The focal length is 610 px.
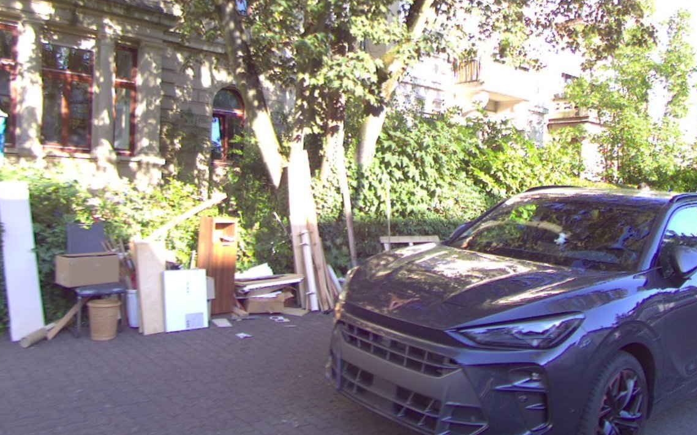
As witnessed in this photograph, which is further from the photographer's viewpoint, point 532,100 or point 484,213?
point 532,100

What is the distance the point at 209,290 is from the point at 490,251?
3407 millimetres

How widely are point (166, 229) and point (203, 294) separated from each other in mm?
1079

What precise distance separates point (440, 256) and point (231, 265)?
13.1 feet

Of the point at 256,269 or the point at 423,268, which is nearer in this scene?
the point at 423,268

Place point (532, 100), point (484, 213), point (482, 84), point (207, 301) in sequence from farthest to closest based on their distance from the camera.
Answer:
point (532, 100), point (482, 84), point (207, 301), point (484, 213)

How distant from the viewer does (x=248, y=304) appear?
270 inches

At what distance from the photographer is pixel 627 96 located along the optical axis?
20935 mm

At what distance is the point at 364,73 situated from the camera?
655 cm

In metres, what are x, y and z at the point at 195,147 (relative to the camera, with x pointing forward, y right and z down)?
(14.92, -3.78, -1.66)

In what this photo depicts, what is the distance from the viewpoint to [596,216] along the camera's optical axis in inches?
211

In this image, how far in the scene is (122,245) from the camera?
20.3 feet

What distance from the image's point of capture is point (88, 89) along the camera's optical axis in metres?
12.3

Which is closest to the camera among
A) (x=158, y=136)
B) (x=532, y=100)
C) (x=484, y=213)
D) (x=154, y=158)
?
(x=484, y=213)

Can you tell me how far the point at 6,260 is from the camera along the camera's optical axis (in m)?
5.54

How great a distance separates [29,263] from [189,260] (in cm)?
175

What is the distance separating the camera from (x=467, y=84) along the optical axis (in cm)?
1848

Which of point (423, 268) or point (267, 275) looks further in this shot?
point (267, 275)

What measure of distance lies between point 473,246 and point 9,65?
34.6 feet

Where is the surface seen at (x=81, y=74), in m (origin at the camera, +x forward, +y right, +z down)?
(12.11, -5.40, -2.78)

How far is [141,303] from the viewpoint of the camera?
5848 mm

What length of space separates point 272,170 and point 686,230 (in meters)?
4.79

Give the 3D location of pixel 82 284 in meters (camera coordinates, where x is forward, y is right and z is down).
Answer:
(5.48, -2.42, 0.59)
